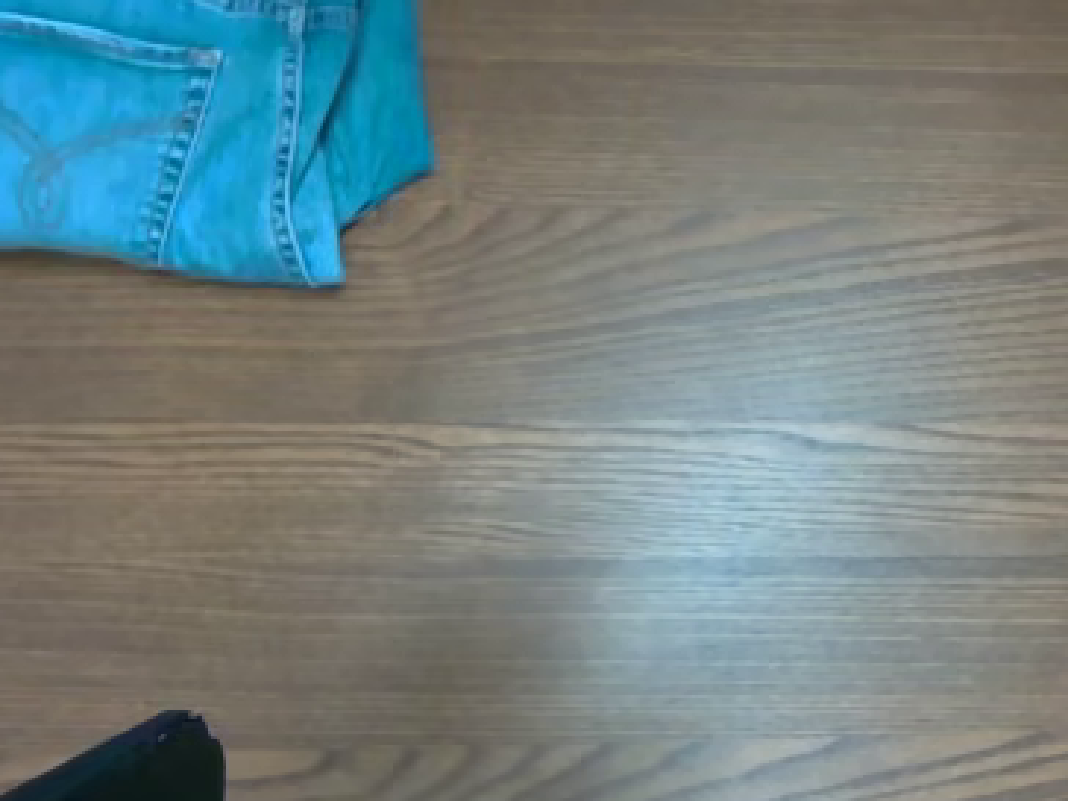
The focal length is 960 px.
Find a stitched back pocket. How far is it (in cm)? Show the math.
Position in the image: (66, 104)
Edge pixels: (49, 247), (71, 25)
Size in the image = sqrt((71 - 49)**2 + (247 - 25)**2) = 223 px
Physical size ~ 10.9 cm
Distance = focal length * physical size / size in the image = 960 * 10.9 / 223 = 46.9 cm
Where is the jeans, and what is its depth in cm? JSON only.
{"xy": [156, 110], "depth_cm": 46.7}
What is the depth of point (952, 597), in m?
0.502
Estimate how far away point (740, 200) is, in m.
0.535
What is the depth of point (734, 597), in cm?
49.2
